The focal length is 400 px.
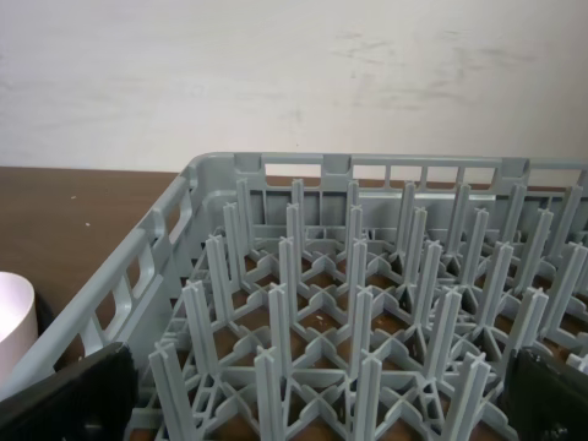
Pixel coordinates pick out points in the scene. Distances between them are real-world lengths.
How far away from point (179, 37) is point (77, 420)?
1.897ft

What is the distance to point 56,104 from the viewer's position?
632 millimetres

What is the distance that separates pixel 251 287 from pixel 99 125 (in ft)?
1.415

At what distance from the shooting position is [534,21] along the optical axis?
493mm

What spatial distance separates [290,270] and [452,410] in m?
0.142

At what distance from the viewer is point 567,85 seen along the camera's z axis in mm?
522

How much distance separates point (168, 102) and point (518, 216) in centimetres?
50.3

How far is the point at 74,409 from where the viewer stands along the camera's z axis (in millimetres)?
74

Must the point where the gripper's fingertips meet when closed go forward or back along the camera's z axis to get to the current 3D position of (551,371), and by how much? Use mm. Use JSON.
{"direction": "back", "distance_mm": 19}

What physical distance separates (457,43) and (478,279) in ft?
1.077

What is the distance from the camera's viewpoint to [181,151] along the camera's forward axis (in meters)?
0.641

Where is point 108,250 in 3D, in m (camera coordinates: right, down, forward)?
(-0.207, 0.034, 0.461)

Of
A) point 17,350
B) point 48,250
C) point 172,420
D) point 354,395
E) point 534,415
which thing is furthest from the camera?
point 48,250

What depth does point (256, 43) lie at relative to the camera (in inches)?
21.74

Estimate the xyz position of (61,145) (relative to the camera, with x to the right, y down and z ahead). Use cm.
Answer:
(-37.1, -12.1, 66.2)

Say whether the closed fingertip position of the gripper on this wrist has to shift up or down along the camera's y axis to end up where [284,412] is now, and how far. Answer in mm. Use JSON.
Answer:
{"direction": "down", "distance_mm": 88}

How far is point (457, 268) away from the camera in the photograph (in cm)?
39.3

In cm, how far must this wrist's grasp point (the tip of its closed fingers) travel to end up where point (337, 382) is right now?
20.8

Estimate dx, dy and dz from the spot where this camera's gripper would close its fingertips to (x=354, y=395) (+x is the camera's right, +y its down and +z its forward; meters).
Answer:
(0.034, 0.082, 0.169)

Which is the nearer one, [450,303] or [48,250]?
[450,303]

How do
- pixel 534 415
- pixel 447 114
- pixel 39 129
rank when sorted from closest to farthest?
pixel 534 415 < pixel 447 114 < pixel 39 129

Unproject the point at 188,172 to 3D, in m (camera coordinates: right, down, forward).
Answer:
(-0.103, -0.047, 0.397)

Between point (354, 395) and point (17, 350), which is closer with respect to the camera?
point (354, 395)

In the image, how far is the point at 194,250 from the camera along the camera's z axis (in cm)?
40.9

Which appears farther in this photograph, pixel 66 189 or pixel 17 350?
pixel 66 189

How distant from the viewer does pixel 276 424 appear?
0.729 ft

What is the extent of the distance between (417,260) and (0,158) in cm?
69.5
